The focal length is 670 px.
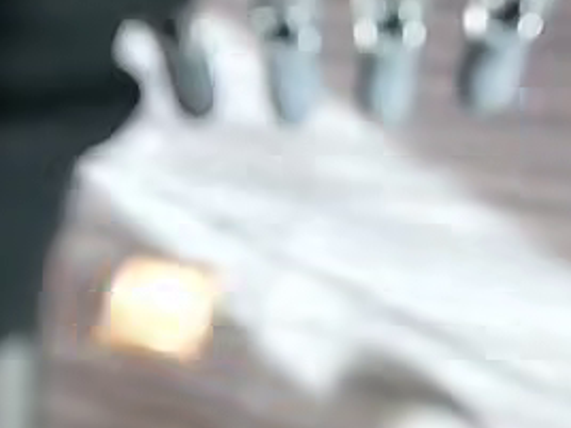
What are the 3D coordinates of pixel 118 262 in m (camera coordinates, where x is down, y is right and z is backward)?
(0.048, -0.160, -0.668)

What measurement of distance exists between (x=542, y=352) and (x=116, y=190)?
44.6 centimetres

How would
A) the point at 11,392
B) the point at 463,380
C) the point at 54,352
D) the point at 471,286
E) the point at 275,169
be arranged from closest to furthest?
the point at 11,392
the point at 463,380
the point at 471,286
the point at 54,352
the point at 275,169

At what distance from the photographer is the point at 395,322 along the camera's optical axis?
582 millimetres

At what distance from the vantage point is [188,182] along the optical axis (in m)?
0.70

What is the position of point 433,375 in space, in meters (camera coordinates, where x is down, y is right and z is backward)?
(0.136, 0.124, -0.552)

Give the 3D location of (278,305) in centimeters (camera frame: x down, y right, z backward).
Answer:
(8.3, -0.6, -61.2)

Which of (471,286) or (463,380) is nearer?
(463,380)

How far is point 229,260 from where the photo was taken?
64.5cm

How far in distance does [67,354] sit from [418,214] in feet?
1.14

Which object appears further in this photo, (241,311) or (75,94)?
(241,311)

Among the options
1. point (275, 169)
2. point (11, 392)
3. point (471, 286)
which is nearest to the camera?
point (11, 392)

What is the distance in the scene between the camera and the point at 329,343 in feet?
1.91

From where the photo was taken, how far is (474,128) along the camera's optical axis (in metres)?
0.68

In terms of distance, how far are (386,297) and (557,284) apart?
0.15 meters

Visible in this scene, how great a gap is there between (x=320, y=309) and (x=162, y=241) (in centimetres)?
17.6

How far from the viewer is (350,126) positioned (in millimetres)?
705

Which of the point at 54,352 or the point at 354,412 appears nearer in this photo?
the point at 354,412

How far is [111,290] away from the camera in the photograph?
25.42 inches

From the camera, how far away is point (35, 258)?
0.419ft

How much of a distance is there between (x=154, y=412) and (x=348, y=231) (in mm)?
235

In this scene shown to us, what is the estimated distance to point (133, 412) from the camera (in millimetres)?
584

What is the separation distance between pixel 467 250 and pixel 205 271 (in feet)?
0.81
